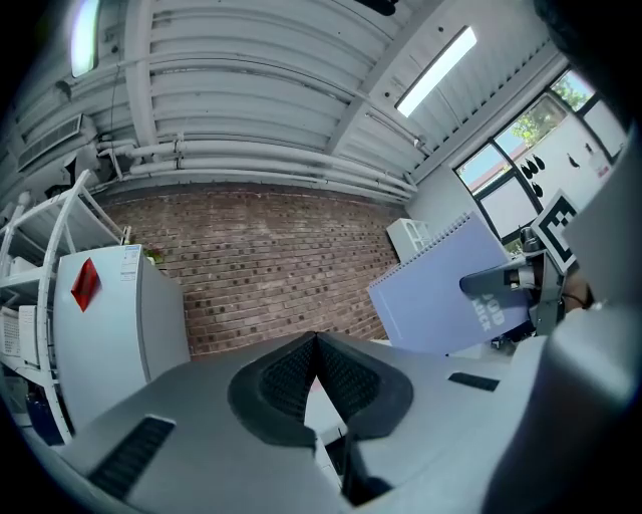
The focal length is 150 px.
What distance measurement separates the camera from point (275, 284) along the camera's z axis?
1133 millimetres

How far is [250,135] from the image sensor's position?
122.8cm

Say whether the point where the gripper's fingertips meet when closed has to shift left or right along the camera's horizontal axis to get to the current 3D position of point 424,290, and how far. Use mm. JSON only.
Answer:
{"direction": "right", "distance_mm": 174}

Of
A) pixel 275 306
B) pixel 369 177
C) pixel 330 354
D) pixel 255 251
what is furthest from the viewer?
pixel 369 177

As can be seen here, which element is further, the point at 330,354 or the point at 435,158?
the point at 435,158

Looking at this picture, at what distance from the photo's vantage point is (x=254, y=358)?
0.068 meters

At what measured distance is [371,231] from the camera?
1.908 metres

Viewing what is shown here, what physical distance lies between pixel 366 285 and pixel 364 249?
436 millimetres

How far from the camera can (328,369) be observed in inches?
3.42

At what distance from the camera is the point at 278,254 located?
4.072ft

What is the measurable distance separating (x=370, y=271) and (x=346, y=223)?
2.060 ft

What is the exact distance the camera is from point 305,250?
1370 mm

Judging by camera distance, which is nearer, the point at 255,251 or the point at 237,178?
the point at 255,251

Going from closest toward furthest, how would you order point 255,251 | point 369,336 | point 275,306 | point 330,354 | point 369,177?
1. point 330,354
2. point 275,306
3. point 255,251
4. point 369,336
5. point 369,177

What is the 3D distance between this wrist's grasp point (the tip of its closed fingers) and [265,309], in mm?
1049

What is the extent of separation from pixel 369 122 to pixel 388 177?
2.516ft

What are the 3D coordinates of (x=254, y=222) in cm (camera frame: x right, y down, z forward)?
(-56.7, -30.7, 126.3)

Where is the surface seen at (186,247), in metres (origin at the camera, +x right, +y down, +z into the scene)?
(-1.003, -0.072, 0.932)

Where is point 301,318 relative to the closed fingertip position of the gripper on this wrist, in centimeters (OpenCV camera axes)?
(-13.9, 42.2, 100.1)

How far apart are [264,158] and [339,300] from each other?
59.45 inches

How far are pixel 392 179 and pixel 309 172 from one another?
4.166ft

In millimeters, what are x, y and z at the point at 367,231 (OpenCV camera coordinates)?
(631, -329, 1876)

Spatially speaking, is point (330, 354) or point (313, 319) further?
point (313, 319)

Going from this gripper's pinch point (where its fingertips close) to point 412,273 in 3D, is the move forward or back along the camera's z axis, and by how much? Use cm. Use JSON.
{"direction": "forward", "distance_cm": 13.3}

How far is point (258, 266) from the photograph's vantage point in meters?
1.130

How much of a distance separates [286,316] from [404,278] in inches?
39.11

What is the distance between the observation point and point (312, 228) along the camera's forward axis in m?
1.508
